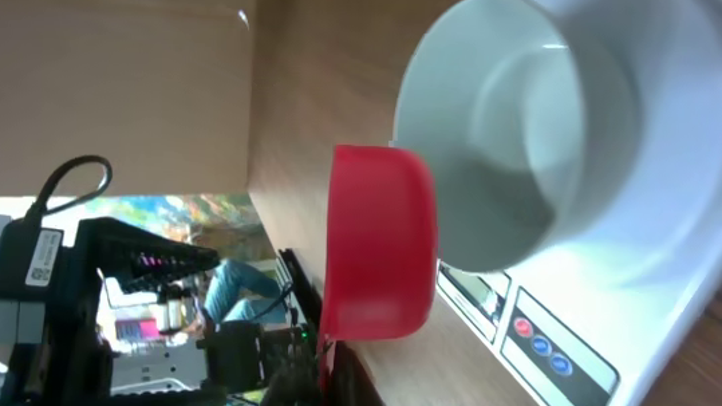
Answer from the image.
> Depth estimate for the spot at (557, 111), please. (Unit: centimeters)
20.9cm or so.
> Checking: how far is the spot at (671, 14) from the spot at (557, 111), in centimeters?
They're about 5.5cm apart.
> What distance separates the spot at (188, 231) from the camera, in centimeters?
Its depth is about 268.3cm.
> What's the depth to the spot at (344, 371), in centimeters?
Roughly 7.8cm.
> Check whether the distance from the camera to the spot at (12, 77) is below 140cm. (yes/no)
Yes
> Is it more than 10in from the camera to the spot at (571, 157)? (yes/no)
No
